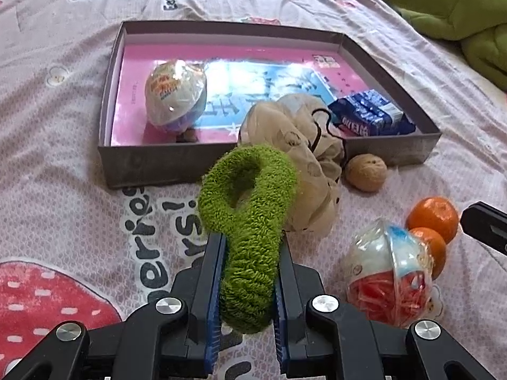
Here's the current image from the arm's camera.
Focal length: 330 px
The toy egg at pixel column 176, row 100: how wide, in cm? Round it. My estimate is 5cm.
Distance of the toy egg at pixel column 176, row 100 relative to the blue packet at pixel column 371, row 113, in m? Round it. Approximately 0.17m.
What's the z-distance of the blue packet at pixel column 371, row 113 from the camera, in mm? I'd say 288mm.
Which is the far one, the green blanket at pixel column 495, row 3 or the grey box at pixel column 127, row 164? The green blanket is further away.
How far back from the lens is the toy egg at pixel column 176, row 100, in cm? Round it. Somewhere near 22cm.
